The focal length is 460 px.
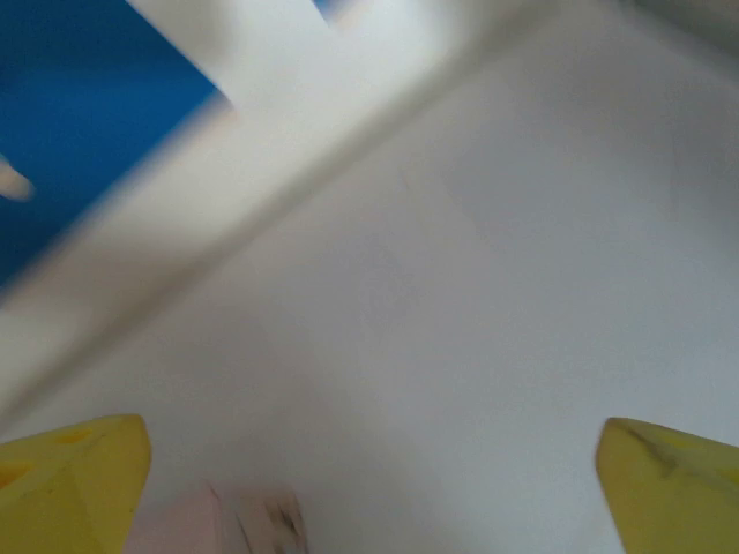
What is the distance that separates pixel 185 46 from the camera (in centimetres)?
42.2

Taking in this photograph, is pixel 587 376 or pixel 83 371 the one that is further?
pixel 83 371

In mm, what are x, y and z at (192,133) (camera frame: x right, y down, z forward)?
(-188, -154, 484)

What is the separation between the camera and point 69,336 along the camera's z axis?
2.096ft

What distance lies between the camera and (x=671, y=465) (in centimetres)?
7.3

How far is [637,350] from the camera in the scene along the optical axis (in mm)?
278

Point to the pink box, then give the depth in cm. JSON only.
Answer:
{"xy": [214, 525], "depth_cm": 28.6}

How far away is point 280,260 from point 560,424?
13.00 inches

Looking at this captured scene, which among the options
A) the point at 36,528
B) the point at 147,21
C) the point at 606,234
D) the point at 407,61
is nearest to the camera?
the point at 36,528

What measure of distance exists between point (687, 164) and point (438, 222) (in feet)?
0.615

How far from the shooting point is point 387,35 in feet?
1.536

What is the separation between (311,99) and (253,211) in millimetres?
160

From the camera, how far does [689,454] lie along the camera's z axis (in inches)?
2.94

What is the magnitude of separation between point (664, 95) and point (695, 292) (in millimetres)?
165

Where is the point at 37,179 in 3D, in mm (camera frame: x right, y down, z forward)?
(-346, -102, 471)

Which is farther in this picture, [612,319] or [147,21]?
[147,21]

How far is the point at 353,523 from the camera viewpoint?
328 mm

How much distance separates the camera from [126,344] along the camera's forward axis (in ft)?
1.979
